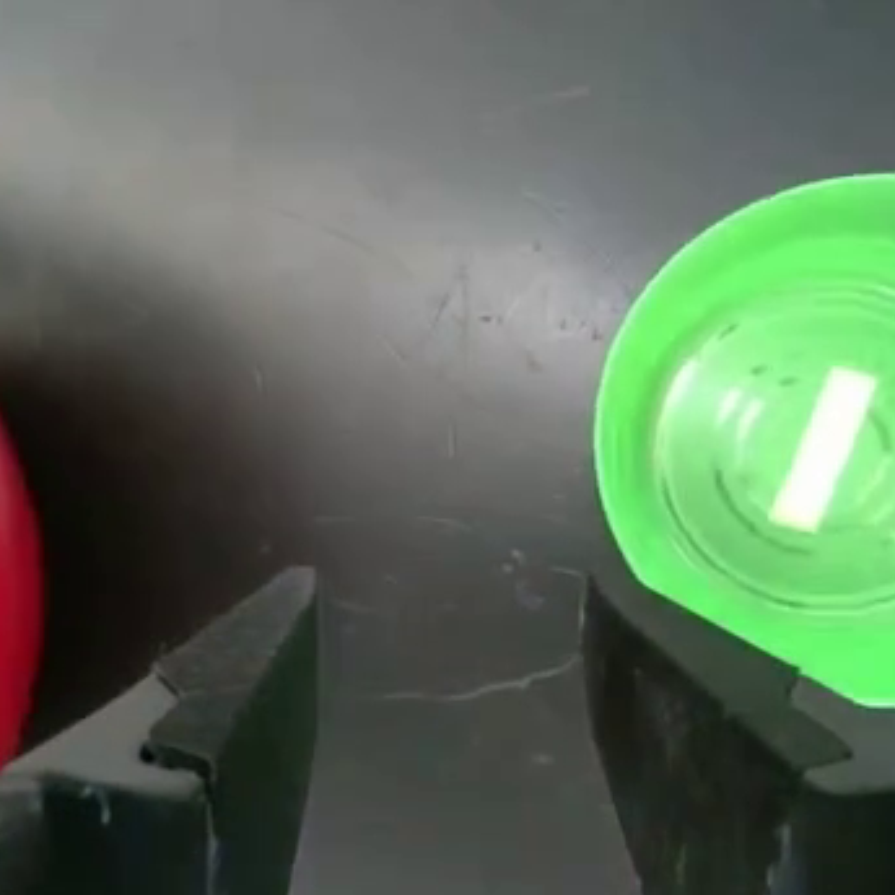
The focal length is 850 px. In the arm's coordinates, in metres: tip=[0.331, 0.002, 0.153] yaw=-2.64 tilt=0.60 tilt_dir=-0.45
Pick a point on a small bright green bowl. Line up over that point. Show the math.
Small bright green bowl: pixel (862, 437)
Going straight down, the gripper lands at: (578, 583)
Offset right in the image ≈ 0.073 m
Offset up in the image ≈ 0.038 m
Image right, in the arm's axes = (cos(yaw), sin(yaw)) = (cos(-2.64), sin(-2.64)) = (-0.877, -0.481)
Image up, in the arm's axes = (-sin(yaw), cos(yaw)) = (0.481, -0.877)
Move = offset right * image right + offset up * image up = 0.073 * (-0.877, -0.481) + 0.038 * (0.481, -0.877) = (-0.046, -0.068) m
Goal = tip + move = (0.331, 0.002) + (-0.046, -0.068) = (0.285, -0.066) m
Length of the move = sqrt((-0.046)^2 + (-0.068)^2) = 0.082 m
Lined up already (within 0.02 m)? 0.082 >= 0.02, so no
